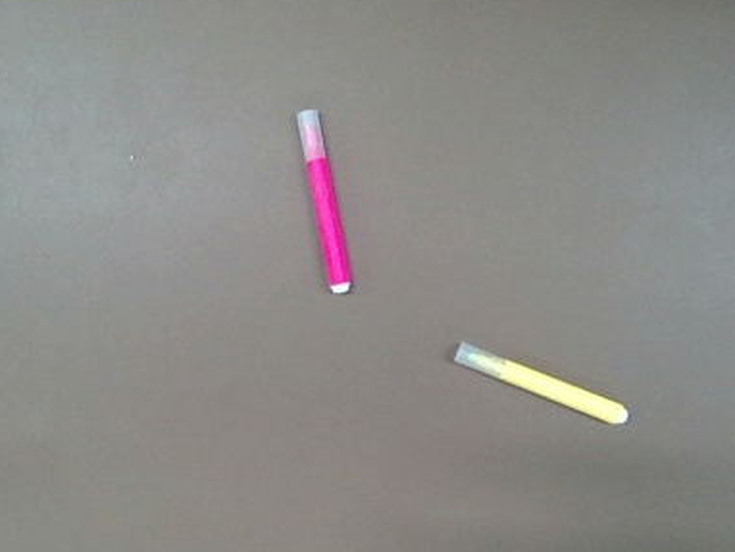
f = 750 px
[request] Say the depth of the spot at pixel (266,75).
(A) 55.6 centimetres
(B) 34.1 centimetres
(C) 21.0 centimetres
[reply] (A)
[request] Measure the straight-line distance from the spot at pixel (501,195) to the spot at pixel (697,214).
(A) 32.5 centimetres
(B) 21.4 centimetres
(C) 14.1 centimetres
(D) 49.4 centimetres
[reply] (C)
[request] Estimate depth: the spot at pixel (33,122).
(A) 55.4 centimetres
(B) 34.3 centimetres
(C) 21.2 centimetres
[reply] (A)
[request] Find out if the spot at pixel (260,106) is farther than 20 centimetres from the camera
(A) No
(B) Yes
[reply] (B)
